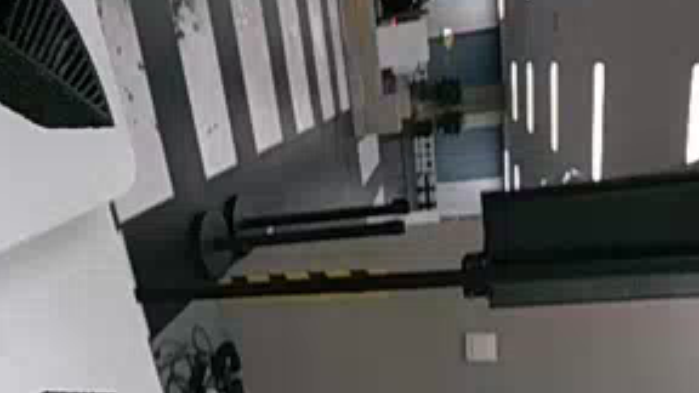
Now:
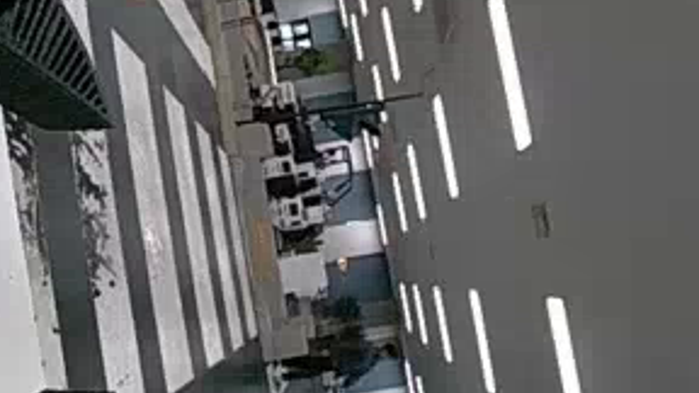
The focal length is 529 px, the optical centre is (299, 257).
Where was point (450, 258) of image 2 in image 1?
[580, 26]
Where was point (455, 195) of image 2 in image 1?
out of view
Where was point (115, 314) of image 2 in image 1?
[200, 60]
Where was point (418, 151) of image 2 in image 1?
out of view
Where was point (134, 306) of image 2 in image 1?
[220, 56]
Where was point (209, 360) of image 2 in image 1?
[299, 125]
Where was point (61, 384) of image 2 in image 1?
[151, 122]
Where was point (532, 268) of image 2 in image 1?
[684, 27]
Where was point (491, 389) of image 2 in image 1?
[597, 176]
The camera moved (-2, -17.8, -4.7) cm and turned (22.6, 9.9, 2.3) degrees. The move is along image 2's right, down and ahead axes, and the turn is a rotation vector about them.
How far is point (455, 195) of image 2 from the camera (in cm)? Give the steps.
Same point in image 1: out of view, so can't triangulate
Estimated depth ≈ 652.1 cm
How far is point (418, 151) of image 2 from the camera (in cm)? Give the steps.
Same point in image 1: out of view, so can't triangulate
Estimated depth ≈ 815.0 cm
